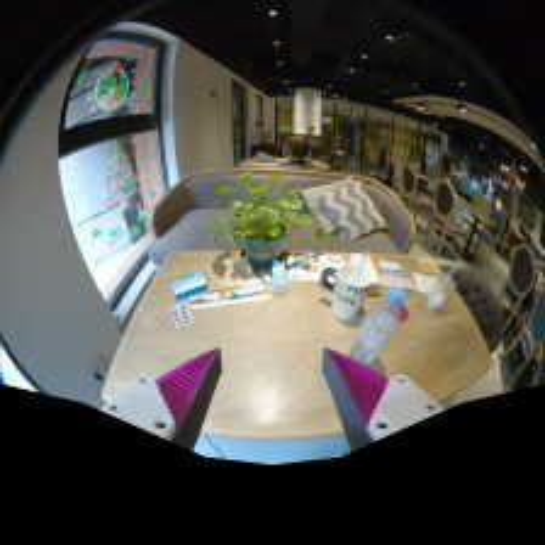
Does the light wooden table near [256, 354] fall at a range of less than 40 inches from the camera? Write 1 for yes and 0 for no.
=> 1
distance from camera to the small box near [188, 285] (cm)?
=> The camera is 60.4 centimetres from the small box near [188, 285].
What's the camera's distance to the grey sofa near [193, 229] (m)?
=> Close to 1.330 metres.
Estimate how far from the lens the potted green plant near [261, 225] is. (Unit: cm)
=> The camera is 60.8 centimetres from the potted green plant near [261, 225].
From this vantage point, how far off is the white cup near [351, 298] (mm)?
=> Estimated at 487 millimetres.
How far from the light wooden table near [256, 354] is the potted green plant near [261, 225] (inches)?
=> Best guess: 14.0 inches.
